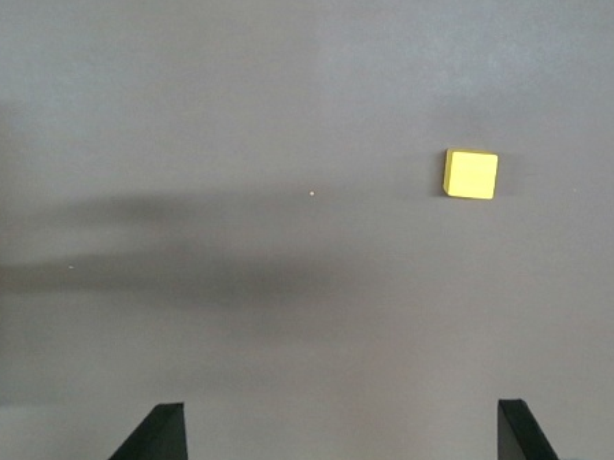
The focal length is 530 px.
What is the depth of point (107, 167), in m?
0.63
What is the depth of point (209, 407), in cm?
69.5
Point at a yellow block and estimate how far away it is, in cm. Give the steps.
Pixel: (470, 169)
Endpoints: (446, 172), (495, 176)
Size in pixels = √((495 - 446)² + (176 - 172)²) = 49 px
True size ≈ 5.3 cm
Distance from the camera = focal length · true size / size in pixels = 530 · 5.3 / 49 = 57.3 cm
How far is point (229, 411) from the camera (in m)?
0.70
